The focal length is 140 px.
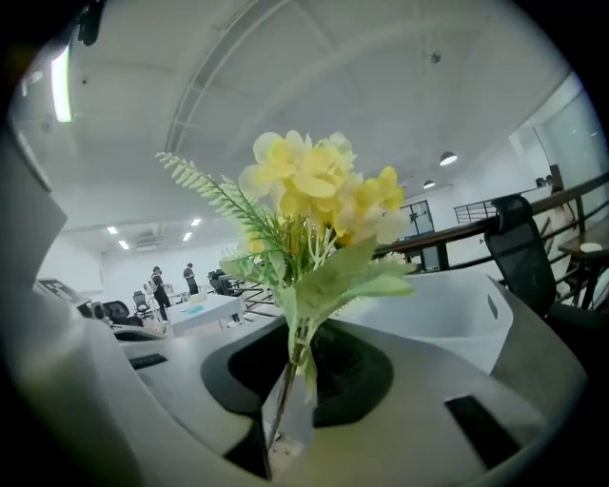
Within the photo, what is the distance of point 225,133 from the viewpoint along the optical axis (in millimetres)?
1985

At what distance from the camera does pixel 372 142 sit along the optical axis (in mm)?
2998

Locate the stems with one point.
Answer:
(288, 366)

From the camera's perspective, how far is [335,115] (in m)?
2.18

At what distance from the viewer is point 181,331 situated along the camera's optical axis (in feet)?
3.28

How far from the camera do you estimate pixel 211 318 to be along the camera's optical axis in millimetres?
1298

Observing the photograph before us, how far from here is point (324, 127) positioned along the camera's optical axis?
246.4 centimetres

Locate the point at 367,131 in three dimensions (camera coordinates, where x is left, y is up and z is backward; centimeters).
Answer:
(-146.6, 256.0, -265.3)

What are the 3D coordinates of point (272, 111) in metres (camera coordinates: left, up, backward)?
(0.524, 2.198, -1.876)

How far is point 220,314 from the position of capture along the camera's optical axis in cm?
138.2

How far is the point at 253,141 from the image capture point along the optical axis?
236.1cm

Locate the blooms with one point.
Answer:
[309, 195]
